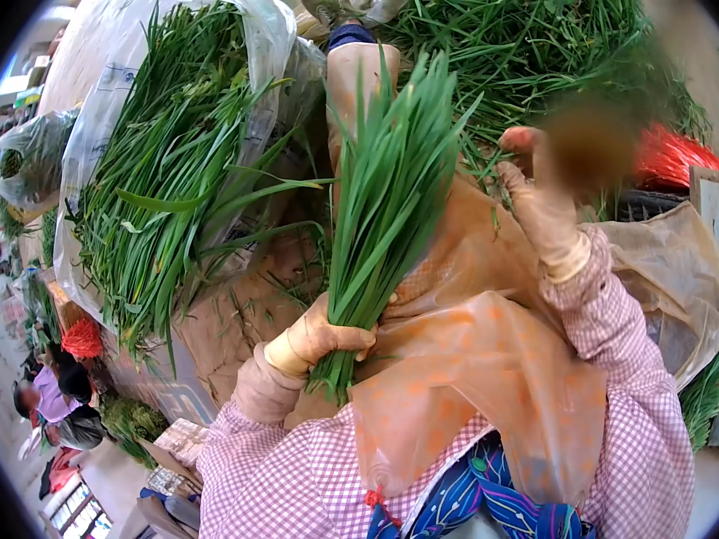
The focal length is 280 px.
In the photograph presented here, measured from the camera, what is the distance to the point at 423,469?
0.480 ft

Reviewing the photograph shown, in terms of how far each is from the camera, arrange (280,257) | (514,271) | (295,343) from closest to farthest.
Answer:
(295,343)
(514,271)
(280,257)

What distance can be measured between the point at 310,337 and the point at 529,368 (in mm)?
209

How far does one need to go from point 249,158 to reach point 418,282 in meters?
0.246

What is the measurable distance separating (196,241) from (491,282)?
364mm

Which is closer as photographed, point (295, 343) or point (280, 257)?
point (295, 343)

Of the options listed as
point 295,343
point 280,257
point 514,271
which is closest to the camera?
point 295,343

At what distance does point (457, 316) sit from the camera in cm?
25.7

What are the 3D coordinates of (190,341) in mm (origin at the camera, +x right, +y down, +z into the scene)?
(-633, 264, 864)

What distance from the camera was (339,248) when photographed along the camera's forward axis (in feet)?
0.853

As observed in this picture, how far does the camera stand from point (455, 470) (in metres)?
0.152

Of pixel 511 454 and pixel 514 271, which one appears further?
pixel 514 271

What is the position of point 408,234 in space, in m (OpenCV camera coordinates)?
(0.049, -0.036, 0.273)

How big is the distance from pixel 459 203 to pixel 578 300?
18.4cm

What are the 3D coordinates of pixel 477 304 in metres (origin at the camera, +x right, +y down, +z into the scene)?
(0.115, 0.034, 0.251)

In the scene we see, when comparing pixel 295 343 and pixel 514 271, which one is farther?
pixel 514 271

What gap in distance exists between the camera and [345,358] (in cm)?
30.3

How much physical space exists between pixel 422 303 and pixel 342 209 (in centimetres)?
13.4

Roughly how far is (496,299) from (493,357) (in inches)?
2.21

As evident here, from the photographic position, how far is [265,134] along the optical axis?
27.7cm

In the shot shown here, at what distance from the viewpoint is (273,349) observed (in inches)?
11.40

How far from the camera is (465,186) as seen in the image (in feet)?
1.035

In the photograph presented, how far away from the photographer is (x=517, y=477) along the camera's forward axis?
11.2 centimetres
